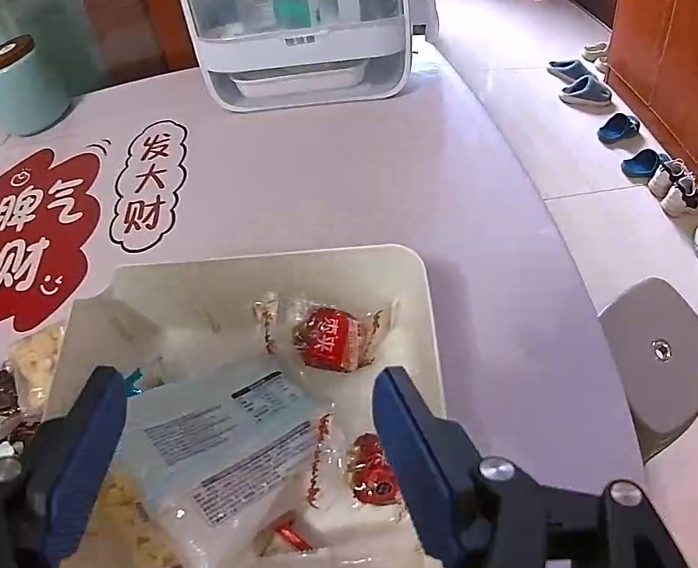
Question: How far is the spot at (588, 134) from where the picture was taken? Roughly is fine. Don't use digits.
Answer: One hundred sixty-two centimetres.

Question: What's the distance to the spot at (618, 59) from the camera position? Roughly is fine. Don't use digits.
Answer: One hundred sixty-eight centimetres.

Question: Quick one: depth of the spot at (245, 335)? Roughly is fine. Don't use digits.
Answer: Thirty-seven centimetres.

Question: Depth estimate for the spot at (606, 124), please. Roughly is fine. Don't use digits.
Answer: One hundred sixty-three centimetres.

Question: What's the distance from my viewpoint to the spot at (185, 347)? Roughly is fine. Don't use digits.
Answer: Thirty-seven centimetres.

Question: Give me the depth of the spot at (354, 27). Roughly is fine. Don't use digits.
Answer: Forty-six centimetres.

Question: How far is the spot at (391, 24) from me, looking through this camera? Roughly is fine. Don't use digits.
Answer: Forty-six centimetres.

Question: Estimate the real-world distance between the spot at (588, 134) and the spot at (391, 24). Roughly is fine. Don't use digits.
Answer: One hundred forty-nine centimetres.

